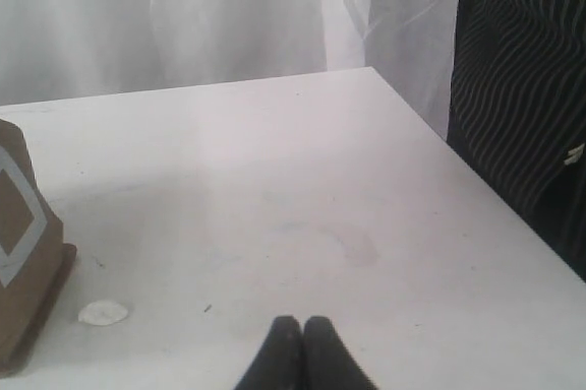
Measured along its longest side, the white crumb is about 3.5 cm.
The distance from the camera to the orange-brown pouch is 31.1 cm.
The white crumb has a depth from the camera of 35.0 cm.
